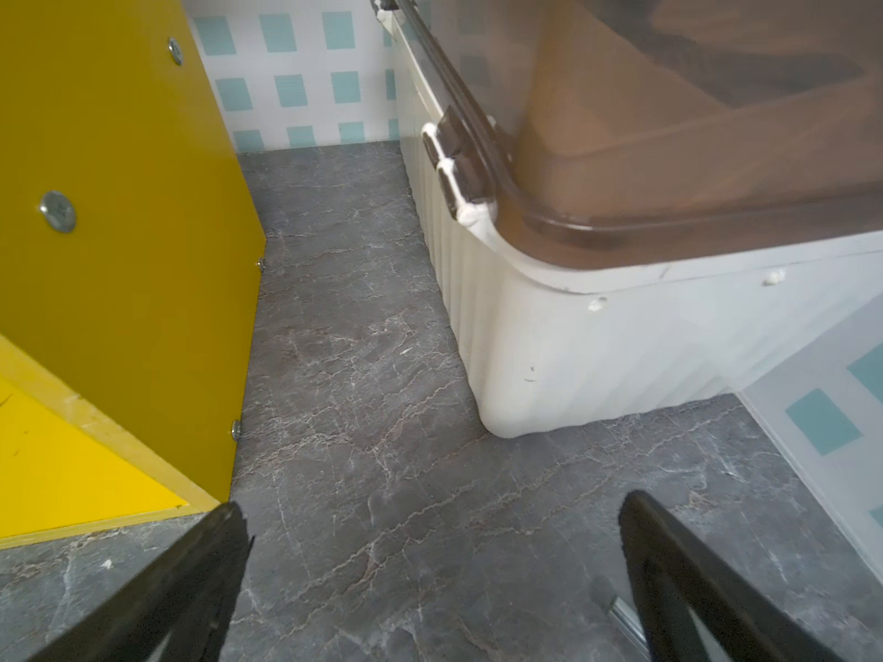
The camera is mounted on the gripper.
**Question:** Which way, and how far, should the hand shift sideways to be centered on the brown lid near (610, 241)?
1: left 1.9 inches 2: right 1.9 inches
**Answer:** 2

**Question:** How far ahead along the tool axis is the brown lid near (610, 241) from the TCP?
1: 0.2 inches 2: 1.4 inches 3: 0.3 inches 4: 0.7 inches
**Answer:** 2

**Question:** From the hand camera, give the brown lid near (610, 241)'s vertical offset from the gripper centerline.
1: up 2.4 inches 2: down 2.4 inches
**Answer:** 1

